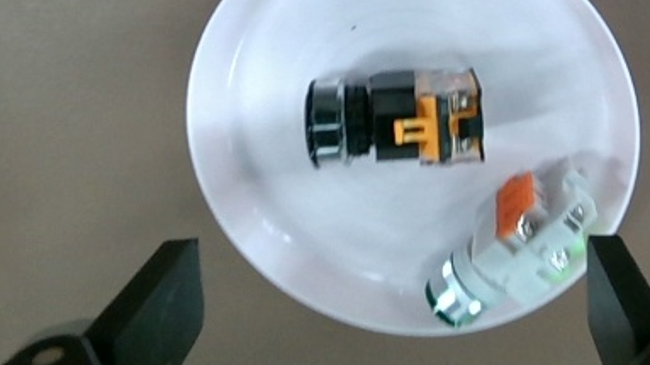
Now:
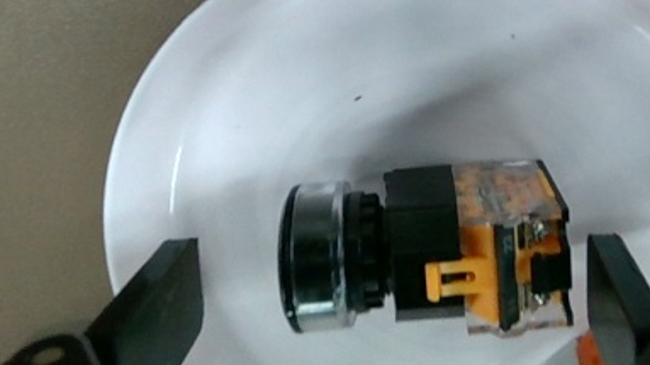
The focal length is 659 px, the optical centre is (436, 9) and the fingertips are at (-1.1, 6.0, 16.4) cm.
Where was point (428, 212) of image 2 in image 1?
[396, 94]
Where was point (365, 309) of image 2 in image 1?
[358, 154]
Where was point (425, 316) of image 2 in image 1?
[394, 156]
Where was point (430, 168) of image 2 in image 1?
[400, 72]
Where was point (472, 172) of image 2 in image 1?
[427, 74]
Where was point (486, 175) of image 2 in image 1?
[435, 76]
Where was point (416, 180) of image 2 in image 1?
[390, 76]
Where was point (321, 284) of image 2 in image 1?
[331, 137]
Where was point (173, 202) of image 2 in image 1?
[230, 97]
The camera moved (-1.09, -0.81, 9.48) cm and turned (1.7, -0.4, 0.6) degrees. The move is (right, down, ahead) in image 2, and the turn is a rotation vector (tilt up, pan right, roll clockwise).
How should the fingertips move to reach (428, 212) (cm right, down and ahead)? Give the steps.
In image 1: (396, 94)
Lens distortion: small
Without the rotation = (396, 94) rotated by (-1.7, 0.4, -0.6) degrees = (401, 114)
Shift in y = 114 - 212 = -98 px
Pixels from centre = 114 - 9 = 105 px
Depth = (focal length * move down - pixels from centre * move ahead) / shift = (659 * (-0.81) - 105 * 9.48) / (-98) = (-533.79 - 995.4) / (-98) = -1529.19 / (-98) = 15.6 cm
Right of the camera = (x - centre x) * depth / focal length = (428 - 436) * 15.6 / 659 = -0.2 cm
Down from the camera = (y - centre y) * depth / focal length = (212 - 9) * 15.6 / 659 = 4.8 cm
From the fingertips = (right, down, depth) - fingertips = (-0.2, 4.8, 15.6) - (-1.1, 6.0, 16.4) = (0.9, -1.2, -0.8) cm
Between the fingers? maybe
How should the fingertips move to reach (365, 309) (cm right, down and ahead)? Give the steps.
In image 1: (358, 154)
Lens distortion: small
Without the rotation = (358, 154) rotated by (-1.7, 0.4, -0.6) degrees = (364, 175)
Shift in y = 175 - 309 = -134 px
Pixels from centre = 175 - 9 = 166 px
Depth = (focal length * move down - pixels from centre * move ahead) / shift = (659 * (-0.81) - 166 * 9.48) / (-134) = (-533.79 - 1573.68) / (-134) = -2107.47 / (-134) = 15.7 cm
Right of the camera = (x - centre x) * depth / focal length = (365 - 436) * 15.7 / 659 = -1.7 cm
Down from the camera = (y - centre y) * depth / focal length = (309 - 9) * 15.7 / 659 = 7.1 cm
From the fingertips = (right, down, depth) - fingertips = (-1.7, 7.1, 15.7) - (-1.1, 6.0, 16.4) = (-0.6, 1.1, -0.7) cm
Between the fingers? maybe
